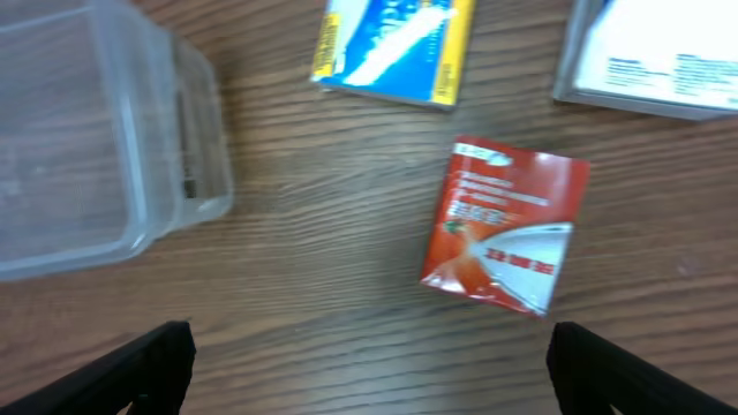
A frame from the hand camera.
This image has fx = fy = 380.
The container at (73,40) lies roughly 31 cm from the fingertips.
